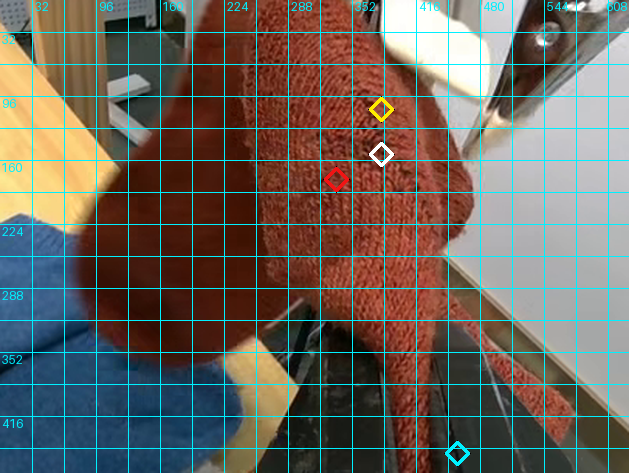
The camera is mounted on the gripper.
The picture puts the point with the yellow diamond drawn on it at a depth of 0.089m.
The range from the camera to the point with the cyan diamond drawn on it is 0.060m.
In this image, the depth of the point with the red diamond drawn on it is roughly 0.086m.
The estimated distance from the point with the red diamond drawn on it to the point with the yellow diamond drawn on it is 0.013m.
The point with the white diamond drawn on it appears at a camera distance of 0.086m.
